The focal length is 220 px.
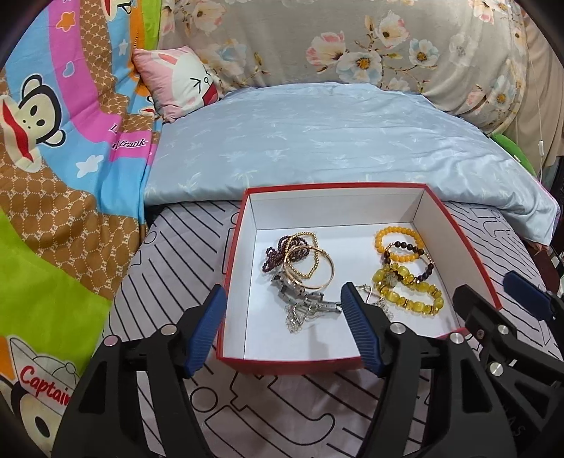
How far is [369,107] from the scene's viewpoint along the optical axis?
625mm

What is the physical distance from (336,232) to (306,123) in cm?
33.5

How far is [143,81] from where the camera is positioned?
53.0cm

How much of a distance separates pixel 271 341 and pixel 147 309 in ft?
0.469

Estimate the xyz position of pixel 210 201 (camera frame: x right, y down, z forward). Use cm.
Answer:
(-11.3, -4.3, 32.8)

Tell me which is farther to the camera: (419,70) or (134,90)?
(419,70)

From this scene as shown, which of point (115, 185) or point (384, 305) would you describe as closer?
point (384, 305)

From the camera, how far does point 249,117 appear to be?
53.3cm

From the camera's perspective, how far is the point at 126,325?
0.584 ft

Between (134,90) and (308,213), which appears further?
(134,90)

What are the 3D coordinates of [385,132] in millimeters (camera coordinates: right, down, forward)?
(247, -230, 440)

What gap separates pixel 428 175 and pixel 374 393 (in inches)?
12.62

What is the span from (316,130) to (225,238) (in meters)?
0.318

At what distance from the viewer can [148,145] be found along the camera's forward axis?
0.386 meters

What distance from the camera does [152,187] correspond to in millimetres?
312

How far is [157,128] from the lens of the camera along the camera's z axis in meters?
0.535

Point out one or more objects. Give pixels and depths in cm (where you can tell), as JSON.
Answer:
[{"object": "light blue pillow", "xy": [335, 140], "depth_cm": 39.4}, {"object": "colourful cartoon quilt", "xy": [53, 175]}, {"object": "floral blanket", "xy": [352, 42]}, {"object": "small pink cushion", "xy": [176, 81], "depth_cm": 57.4}, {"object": "dark bead bracelet", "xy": [410, 248]}, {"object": "red box", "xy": [235, 247], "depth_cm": 18.1}]

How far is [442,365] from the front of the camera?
2.01 inches
